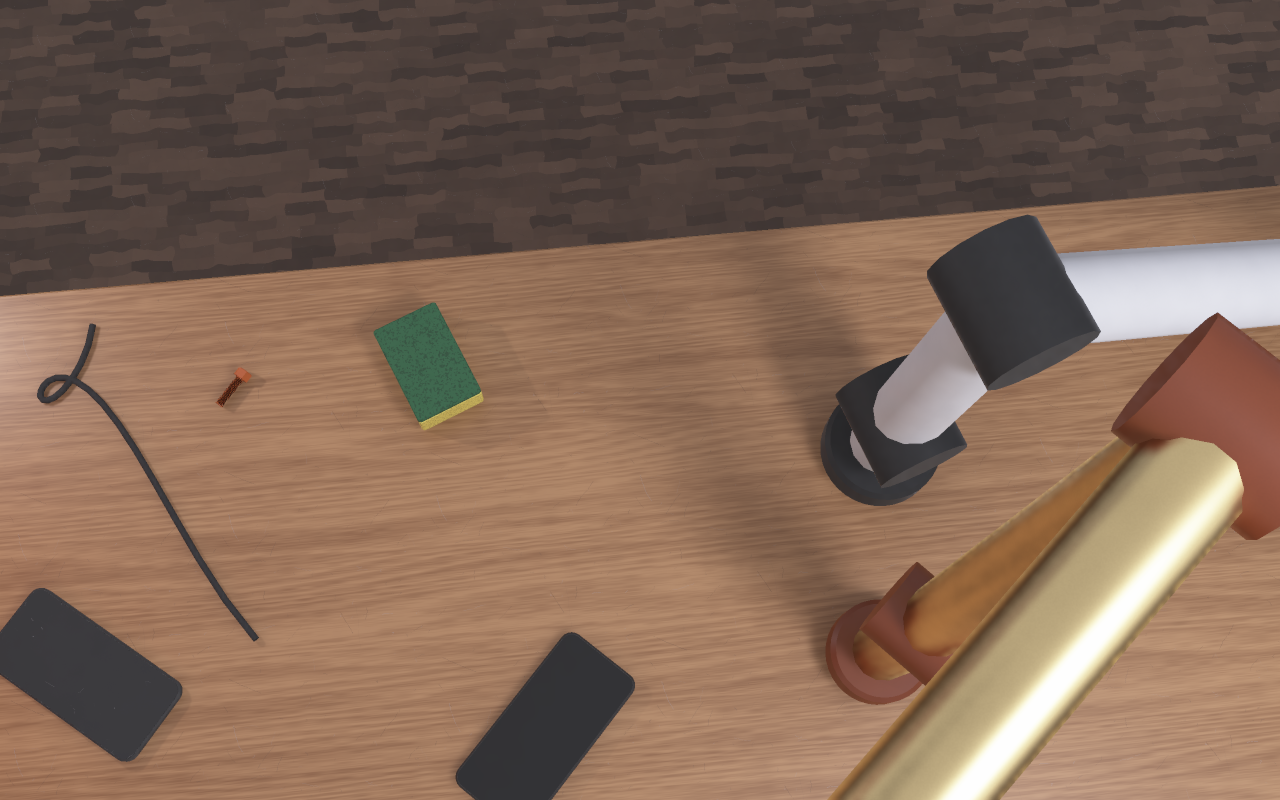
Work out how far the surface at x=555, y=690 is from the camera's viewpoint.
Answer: 113.4 centimetres
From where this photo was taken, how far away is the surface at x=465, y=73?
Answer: 223.9 centimetres
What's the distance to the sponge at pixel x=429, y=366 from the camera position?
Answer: 118.0 centimetres
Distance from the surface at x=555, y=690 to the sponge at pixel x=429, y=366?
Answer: 29.5 centimetres
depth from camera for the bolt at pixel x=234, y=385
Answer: 119.8 centimetres
